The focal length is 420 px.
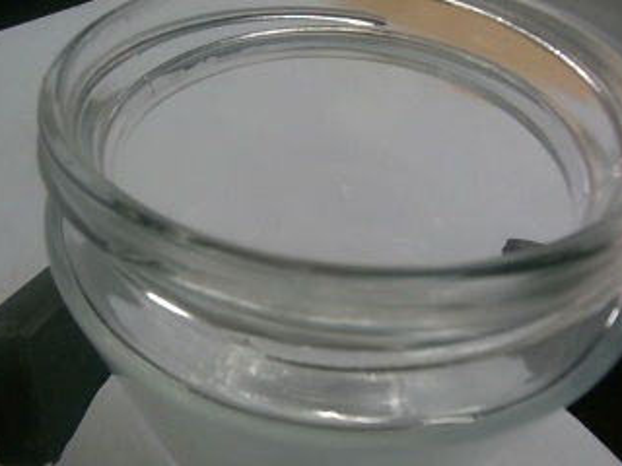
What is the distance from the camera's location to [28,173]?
229 millimetres

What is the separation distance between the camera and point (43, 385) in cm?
6.1

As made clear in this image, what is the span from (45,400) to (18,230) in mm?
182

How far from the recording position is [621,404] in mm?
74

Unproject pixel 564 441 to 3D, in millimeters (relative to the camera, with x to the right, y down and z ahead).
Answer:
(86, 71, 150)

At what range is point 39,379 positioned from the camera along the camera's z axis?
0.196 feet

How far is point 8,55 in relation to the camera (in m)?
0.303

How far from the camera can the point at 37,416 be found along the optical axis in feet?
0.196

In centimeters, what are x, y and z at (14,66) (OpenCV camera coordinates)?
(-22.1, -12.4, 29.4)

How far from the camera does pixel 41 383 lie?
0.198 feet

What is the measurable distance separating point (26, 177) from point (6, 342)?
0.214 meters

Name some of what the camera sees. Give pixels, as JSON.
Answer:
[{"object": "open glass jar", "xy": [350, 224]}]

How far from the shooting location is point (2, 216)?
208 mm
